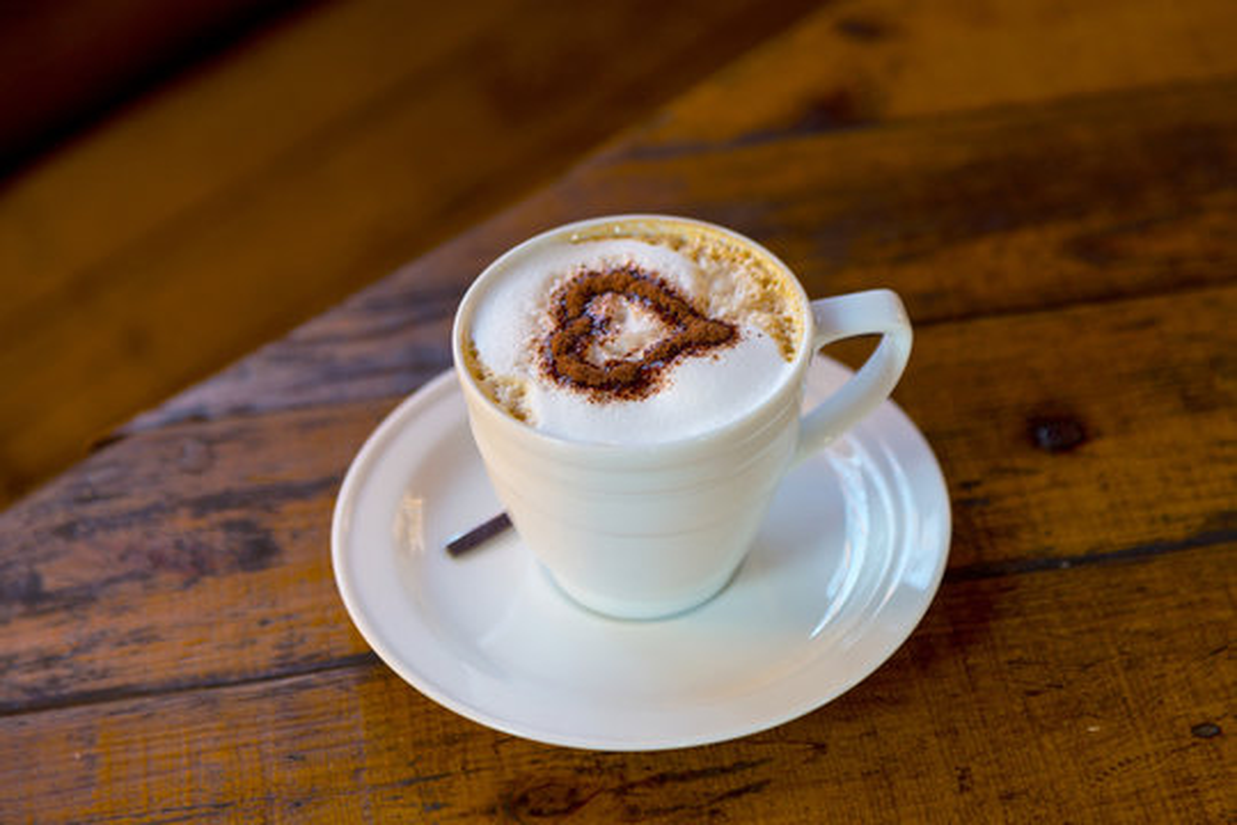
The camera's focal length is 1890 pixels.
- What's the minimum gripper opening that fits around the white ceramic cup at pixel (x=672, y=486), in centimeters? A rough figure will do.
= 9
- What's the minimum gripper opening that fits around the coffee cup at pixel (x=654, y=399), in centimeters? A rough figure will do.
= 9
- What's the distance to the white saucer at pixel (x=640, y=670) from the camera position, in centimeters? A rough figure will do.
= 46
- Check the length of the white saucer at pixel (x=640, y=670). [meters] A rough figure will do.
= 0.15
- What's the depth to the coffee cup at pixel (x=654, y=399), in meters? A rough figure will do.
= 0.43
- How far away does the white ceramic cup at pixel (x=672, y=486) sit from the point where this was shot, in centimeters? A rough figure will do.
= 43
